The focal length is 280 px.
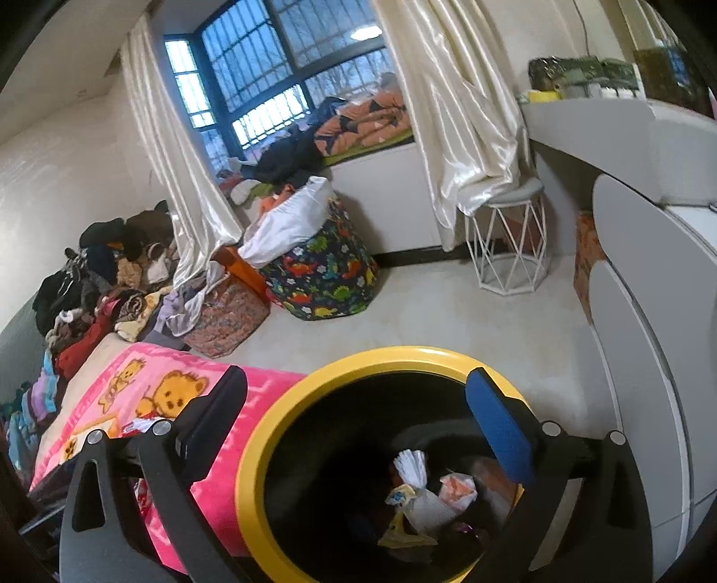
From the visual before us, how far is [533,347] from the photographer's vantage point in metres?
0.781

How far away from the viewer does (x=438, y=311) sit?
3.714ft

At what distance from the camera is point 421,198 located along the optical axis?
1.246m

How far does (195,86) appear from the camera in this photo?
1.738 meters

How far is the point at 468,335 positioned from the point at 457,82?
3.066 ft

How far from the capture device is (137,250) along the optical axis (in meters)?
1.328

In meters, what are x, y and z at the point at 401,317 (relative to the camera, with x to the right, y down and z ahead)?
(0.196, 0.103, 1.190)

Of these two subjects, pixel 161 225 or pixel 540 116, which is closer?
pixel 540 116

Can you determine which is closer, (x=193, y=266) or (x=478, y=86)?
(x=478, y=86)

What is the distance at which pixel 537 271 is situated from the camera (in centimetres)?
94.4

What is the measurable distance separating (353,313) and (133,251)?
1.450 m

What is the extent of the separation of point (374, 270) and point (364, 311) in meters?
0.227

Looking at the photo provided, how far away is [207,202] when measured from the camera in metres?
1.535

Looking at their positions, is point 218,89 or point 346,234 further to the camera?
point 218,89

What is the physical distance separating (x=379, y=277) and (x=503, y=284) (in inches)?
26.72

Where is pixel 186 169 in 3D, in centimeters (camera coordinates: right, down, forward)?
(-112.8, -82.4, 143.1)

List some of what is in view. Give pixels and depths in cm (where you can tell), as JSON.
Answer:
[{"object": "dinosaur-print laundry basket", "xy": [323, 274], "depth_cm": 117.4}, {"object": "white wire stool", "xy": [507, 251]}, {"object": "patterned bag", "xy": [224, 314], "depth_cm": 137.4}]

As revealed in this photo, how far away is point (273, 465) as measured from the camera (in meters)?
0.232
